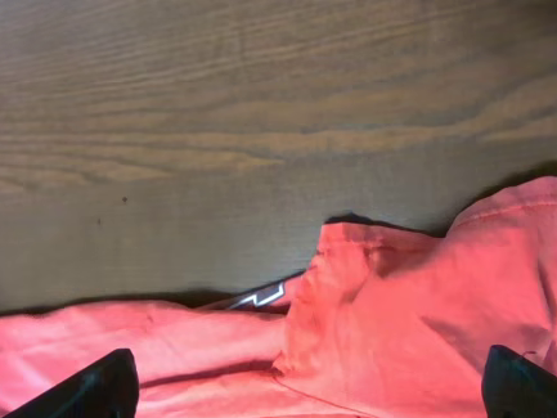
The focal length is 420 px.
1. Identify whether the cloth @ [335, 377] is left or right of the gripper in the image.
right
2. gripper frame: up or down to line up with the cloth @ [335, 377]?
down
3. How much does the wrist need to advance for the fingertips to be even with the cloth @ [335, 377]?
14.2 cm
